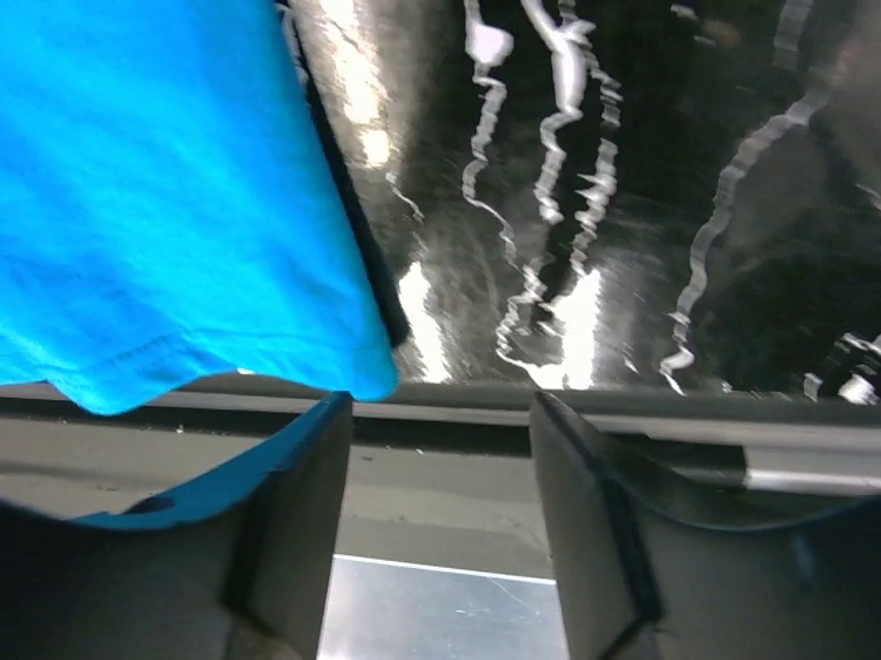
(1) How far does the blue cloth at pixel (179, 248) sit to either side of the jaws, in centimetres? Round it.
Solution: 7 cm to the left.
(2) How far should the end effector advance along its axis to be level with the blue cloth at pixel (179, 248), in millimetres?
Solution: About 25 mm.
